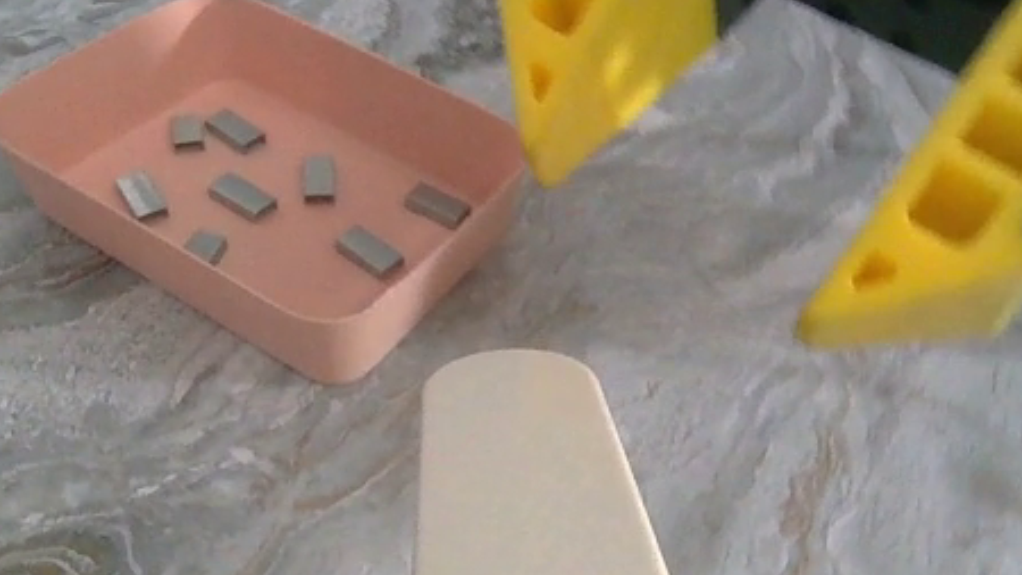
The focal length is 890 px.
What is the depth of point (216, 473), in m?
0.295
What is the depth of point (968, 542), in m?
0.312
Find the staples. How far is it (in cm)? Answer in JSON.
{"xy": [246, 196], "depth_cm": 36.7}
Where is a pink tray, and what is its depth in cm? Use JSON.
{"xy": [373, 310], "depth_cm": 29.2}
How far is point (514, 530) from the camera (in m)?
0.081
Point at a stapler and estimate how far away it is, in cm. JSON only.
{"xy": [530, 573], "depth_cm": 7.6}
